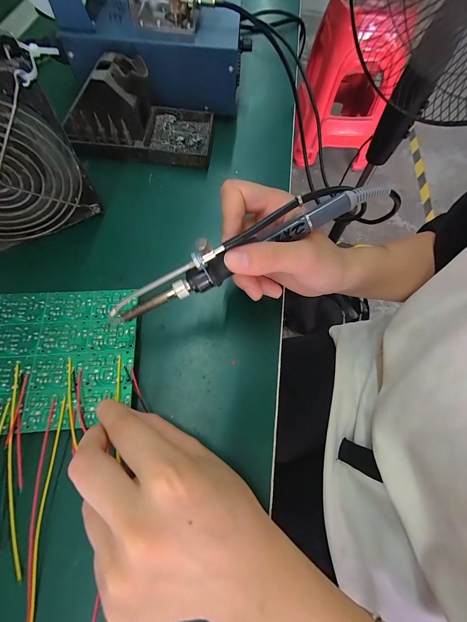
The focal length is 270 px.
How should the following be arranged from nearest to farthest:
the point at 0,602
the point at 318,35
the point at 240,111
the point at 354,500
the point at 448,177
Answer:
the point at 0,602
the point at 354,500
the point at 240,111
the point at 318,35
the point at 448,177

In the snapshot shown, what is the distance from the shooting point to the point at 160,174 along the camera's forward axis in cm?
29.5

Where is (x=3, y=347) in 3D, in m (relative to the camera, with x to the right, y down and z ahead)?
(-0.167, 0.026, 0.197)

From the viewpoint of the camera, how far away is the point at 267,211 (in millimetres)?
189

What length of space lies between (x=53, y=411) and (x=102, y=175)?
23.4 centimetres

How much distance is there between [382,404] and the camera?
0.880 feet

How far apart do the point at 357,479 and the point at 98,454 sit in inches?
11.13

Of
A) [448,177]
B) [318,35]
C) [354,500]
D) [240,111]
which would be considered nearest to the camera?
[354,500]

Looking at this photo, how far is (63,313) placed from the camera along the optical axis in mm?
211

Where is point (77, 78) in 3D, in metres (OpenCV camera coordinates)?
(-0.174, -0.259, 0.303)

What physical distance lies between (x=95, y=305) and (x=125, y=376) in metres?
0.06

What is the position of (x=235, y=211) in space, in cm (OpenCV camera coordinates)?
(0.1, -6.6, 18.0)

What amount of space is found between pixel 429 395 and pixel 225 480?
0.577 feet

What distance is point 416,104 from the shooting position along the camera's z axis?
0.49 metres

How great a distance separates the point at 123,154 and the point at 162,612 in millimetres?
358

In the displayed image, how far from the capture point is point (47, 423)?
179 mm

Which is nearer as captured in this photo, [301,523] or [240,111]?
[301,523]

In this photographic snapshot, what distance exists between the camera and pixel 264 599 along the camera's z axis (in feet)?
0.44

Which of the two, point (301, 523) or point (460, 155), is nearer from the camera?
point (301, 523)

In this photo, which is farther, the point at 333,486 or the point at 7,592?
the point at 333,486

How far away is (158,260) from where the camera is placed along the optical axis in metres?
0.29

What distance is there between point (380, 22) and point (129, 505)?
2.322 feet

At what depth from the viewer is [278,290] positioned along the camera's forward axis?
207mm
